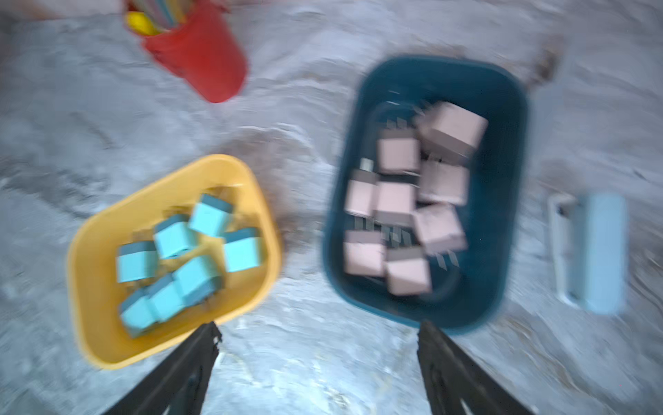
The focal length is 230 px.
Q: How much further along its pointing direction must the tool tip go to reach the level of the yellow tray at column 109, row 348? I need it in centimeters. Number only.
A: 10.1
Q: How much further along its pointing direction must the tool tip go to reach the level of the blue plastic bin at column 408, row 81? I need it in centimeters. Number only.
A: 23.3
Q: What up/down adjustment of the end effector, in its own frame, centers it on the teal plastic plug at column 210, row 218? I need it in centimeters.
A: down: 5.6
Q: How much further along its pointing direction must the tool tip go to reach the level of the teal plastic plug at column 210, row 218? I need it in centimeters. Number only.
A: 19.2
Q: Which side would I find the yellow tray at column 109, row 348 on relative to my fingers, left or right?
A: left
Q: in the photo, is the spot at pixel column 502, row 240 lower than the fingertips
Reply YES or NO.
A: NO.
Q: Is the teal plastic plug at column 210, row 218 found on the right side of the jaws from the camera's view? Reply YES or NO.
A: NO.
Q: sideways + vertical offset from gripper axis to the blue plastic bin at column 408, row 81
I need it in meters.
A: right: 0.097, up: 0.088
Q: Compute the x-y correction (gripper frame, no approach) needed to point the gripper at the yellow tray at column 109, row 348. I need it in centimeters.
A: left: 23.9, down: 16.2
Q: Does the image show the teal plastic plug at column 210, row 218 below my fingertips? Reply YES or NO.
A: NO.
